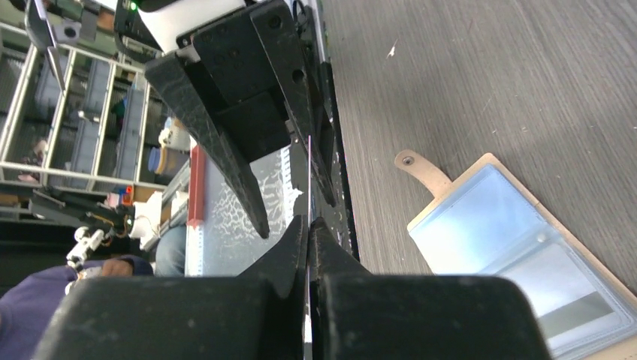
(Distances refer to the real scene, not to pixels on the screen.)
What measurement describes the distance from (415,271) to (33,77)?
448.7cm

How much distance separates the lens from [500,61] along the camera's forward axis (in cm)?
27.5

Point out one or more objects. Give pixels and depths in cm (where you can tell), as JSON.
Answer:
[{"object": "card", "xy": [309, 180]}, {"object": "wallet", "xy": [518, 247], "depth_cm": 23.4}]

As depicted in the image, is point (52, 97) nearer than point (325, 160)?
No

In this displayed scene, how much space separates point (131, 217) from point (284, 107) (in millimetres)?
940

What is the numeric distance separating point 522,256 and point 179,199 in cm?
83.7

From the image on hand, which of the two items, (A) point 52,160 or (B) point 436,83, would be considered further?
(A) point 52,160

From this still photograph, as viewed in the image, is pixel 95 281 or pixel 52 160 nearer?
pixel 95 281

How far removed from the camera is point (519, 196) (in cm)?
24.0

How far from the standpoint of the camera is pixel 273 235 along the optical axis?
509mm

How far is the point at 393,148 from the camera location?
35.4 centimetres

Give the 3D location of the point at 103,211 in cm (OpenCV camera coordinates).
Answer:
(-64.4, 8.5, 98.2)

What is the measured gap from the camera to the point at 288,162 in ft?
1.671

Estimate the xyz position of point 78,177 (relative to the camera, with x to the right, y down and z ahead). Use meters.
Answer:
(-2.453, -0.070, 3.343)

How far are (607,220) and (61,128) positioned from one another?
435.3cm

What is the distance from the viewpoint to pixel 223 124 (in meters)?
0.221

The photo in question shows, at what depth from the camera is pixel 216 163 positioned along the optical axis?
0.196 metres

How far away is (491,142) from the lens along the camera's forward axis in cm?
27.0
